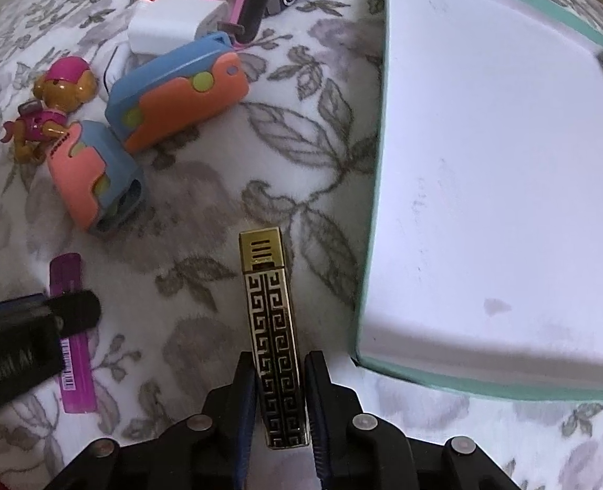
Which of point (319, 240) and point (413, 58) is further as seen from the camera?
point (413, 58)

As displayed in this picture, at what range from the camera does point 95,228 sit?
12.9 centimetres

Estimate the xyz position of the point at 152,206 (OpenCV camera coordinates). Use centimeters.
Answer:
(-7.2, -2.0, 14.4)

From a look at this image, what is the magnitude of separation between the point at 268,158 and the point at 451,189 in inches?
3.34

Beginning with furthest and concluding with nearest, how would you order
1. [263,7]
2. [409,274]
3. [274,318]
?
1. [263,7]
2. [409,274]
3. [274,318]

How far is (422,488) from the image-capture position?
59 millimetres

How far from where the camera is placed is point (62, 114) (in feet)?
0.51

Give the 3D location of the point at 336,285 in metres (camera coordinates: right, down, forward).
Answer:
(0.014, 0.016, 0.129)

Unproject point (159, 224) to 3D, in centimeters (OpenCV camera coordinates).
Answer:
(-6.6, -1.1, 14.1)

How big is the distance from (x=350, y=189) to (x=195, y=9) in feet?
0.41

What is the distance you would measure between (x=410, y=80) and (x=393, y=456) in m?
0.17

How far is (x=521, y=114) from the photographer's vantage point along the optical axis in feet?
0.48

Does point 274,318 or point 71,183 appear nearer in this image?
point 274,318

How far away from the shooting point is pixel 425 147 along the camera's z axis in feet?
0.46

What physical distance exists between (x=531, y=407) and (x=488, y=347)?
43 millimetres

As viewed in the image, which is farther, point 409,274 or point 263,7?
point 263,7

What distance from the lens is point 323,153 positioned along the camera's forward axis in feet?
0.48

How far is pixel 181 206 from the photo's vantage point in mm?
143

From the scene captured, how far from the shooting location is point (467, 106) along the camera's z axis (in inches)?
5.78

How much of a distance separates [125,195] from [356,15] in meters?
0.18

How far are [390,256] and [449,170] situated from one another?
52 mm

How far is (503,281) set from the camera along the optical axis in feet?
0.40

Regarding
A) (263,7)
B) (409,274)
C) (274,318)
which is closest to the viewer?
(274,318)
